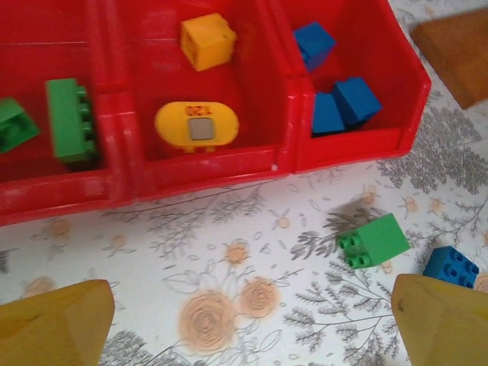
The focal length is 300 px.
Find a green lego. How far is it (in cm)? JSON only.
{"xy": [378, 240], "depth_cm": 23.3}
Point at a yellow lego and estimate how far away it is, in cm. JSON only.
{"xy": [207, 36], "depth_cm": 26.3}
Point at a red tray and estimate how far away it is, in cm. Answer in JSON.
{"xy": [116, 45], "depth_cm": 18.8}
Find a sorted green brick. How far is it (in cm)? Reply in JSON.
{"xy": [70, 110], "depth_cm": 21.3}
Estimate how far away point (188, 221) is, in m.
0.238
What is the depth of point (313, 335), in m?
0.229
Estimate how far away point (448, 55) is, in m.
0.355
